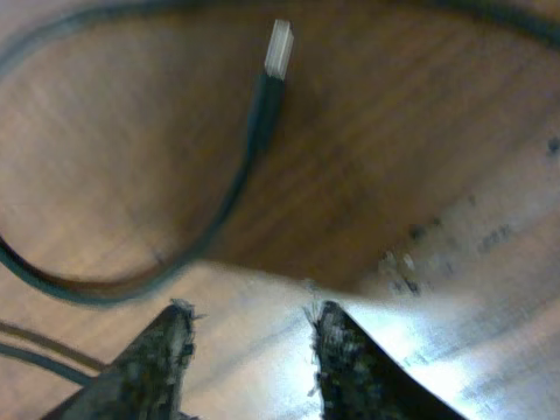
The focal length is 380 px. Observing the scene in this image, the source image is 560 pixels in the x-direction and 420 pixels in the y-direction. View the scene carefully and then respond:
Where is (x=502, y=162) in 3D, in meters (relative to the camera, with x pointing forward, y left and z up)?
(0.114, -0.063, 0.014)

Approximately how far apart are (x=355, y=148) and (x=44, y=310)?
0.449 ft

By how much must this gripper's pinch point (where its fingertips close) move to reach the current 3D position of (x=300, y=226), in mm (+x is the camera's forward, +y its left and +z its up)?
(31, -16, 29)

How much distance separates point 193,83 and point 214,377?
105mm

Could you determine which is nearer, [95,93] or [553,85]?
[553,85]

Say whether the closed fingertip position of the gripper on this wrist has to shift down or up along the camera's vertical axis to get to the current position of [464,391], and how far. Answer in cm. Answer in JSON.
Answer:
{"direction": "down", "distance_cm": 2.2}

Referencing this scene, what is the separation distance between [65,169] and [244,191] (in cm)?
7.2

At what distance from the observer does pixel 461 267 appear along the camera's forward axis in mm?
119

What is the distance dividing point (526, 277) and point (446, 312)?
0.079 ft

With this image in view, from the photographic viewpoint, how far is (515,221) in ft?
0.377

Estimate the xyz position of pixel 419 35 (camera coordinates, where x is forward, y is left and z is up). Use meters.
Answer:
(0.114, -0.040, 0.051)

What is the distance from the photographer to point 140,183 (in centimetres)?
13.4

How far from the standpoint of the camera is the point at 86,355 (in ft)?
0.476

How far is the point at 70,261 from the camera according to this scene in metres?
0.142

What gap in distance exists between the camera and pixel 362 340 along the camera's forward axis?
0.076m

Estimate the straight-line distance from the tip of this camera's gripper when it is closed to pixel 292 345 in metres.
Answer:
0.040

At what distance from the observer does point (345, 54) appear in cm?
11.8

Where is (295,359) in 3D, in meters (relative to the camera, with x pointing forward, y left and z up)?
(0.130, -0.005, -0.051)

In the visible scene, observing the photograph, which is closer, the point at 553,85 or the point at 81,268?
the point at 553,85

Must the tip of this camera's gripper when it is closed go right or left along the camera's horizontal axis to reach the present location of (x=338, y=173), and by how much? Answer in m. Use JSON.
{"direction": "right", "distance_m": 0.028}

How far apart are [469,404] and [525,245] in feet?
0.169

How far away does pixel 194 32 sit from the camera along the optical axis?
0.125 m

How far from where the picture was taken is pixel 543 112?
0.111 m

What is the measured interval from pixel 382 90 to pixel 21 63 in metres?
0.135

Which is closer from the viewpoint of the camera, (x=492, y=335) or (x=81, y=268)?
(x=492, y=335)
